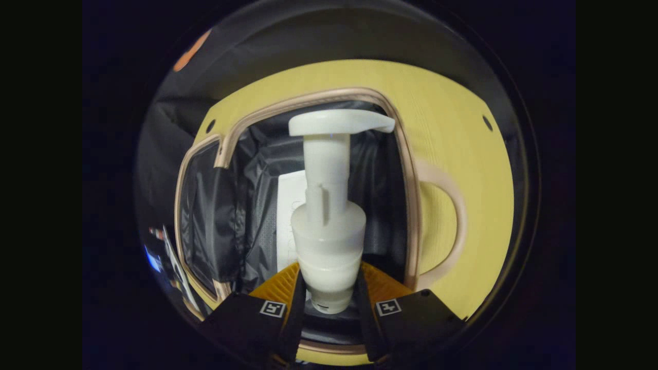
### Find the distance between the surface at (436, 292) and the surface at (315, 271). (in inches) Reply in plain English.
Roughly 8.5 inches in a straight line.

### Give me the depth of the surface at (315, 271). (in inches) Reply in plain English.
3.6 inches.

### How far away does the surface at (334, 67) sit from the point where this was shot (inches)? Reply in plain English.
Approximately 9.9 inches.

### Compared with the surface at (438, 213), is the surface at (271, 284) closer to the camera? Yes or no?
Yes

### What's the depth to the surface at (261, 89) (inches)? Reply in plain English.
11.2 inches or so.

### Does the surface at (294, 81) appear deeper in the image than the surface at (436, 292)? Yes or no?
Yes

